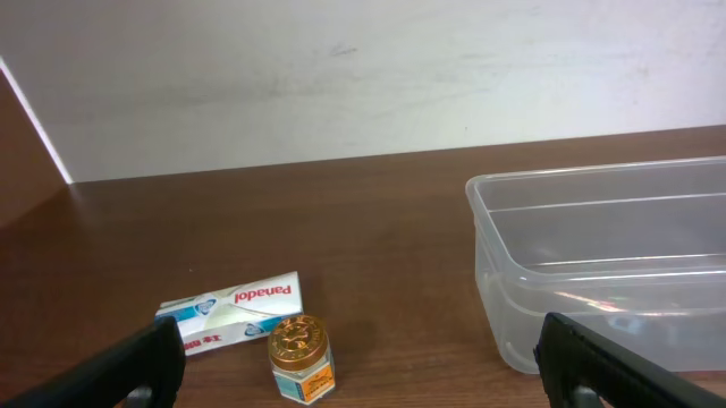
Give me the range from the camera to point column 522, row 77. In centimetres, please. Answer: 56.6
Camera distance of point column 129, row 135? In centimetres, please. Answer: 61.7
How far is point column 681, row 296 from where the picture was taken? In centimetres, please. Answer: 20.3
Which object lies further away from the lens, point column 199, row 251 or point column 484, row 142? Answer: point column 484, row 142
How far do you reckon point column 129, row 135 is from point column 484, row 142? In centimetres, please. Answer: 59.9
